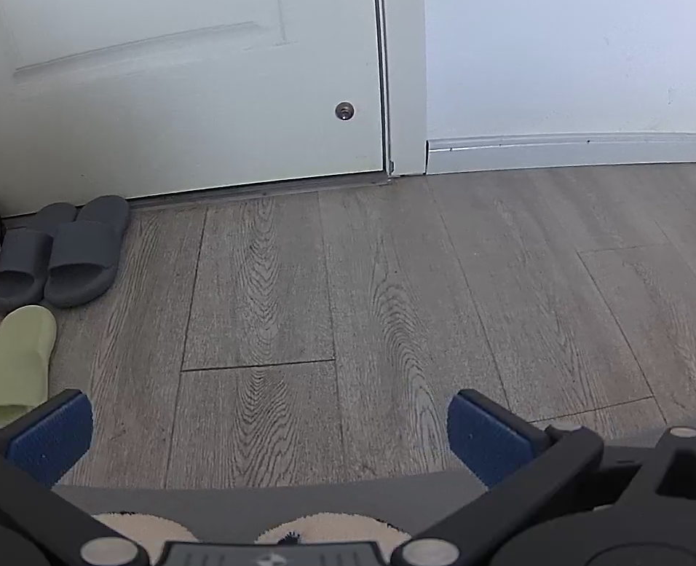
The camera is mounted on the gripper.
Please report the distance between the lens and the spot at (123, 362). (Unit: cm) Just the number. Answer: 67.5
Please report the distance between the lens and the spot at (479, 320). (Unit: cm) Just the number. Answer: 75.1
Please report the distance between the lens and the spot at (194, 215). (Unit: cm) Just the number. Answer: 89.9
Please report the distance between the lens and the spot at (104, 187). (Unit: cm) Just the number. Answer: 87.0
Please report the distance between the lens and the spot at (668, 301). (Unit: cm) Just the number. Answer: 77.4
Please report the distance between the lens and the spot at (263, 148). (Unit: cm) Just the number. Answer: 88.7
